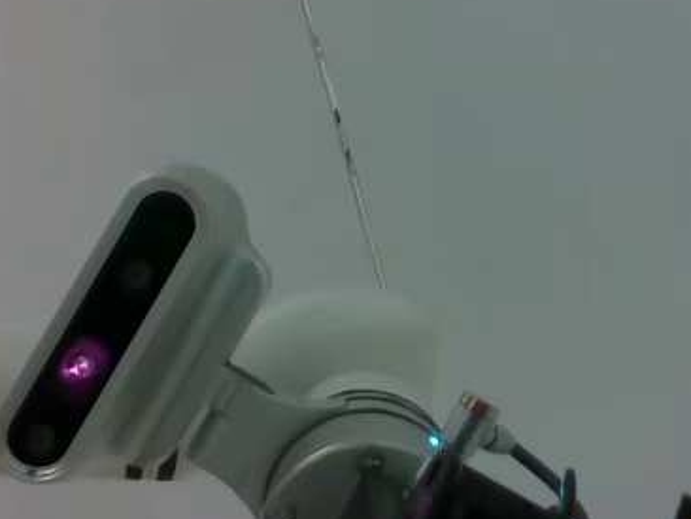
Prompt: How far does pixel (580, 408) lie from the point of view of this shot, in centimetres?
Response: 76.8 cm.

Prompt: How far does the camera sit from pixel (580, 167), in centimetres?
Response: 74.2 cm.

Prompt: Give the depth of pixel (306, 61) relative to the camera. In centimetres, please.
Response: 72.8 cm.

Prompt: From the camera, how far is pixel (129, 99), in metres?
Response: 0.729 m.

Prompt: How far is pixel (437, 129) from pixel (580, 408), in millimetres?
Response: 214 mm.

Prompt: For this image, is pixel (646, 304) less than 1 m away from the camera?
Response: Yep.

